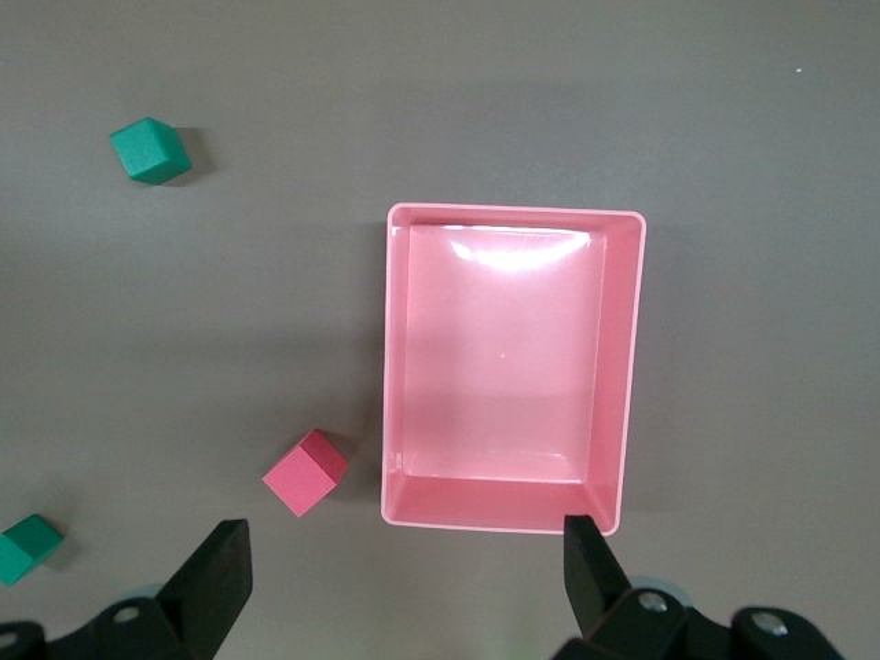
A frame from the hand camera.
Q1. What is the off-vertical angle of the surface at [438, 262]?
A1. About 89 deg

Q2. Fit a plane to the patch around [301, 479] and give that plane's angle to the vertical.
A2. About 90 deg

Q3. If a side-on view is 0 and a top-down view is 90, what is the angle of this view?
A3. About 81 deg

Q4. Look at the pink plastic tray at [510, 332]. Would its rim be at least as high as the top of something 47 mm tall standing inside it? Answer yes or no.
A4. Yes

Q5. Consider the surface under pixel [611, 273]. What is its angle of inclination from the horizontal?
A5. About 83 deg

